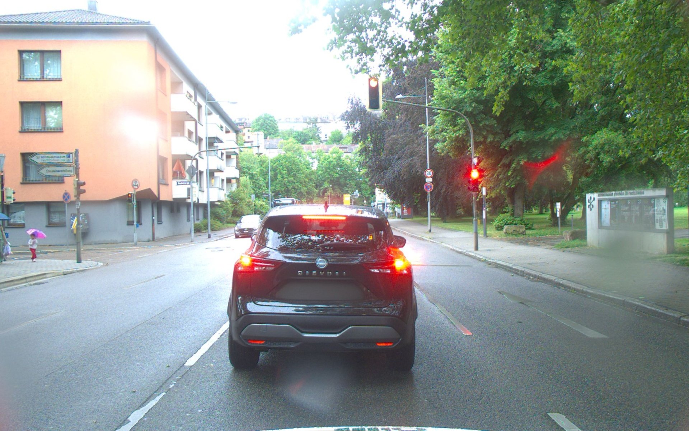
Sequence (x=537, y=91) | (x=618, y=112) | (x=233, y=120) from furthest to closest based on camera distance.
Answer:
(x=233, y=120) > (x=537, y=91) > (x=618, y=112)

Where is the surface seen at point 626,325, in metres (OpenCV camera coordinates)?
(3.93, 1.54, 8.25)

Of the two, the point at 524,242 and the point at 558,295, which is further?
the point at 524,242

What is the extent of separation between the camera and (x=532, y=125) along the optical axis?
33.4m

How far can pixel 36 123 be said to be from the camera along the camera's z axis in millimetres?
33500

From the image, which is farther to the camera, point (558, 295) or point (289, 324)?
point (558, 295)

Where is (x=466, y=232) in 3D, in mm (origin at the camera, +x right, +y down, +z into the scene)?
(7086, 1208, 35334)

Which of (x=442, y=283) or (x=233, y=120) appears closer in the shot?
(x=442, y=283)

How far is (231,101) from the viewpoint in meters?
39.1

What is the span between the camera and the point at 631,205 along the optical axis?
18.0 metres

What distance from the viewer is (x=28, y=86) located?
1293 inches

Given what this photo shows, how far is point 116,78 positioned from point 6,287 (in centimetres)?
2206

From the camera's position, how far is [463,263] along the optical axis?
60.1ft

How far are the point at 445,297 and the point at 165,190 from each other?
29.4 metres

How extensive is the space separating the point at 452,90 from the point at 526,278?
801 inches

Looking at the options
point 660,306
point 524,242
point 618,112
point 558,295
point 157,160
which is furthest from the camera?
point 157,160

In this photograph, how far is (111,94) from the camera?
3322cm

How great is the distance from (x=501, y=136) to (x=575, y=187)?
23.6ft

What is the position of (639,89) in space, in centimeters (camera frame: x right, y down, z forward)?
(737, -296, 1476)

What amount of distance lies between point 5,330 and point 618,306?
31.8 feet

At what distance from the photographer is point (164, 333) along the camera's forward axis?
7.58 m

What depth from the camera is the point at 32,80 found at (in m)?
33.3

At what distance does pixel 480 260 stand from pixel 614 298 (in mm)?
8818
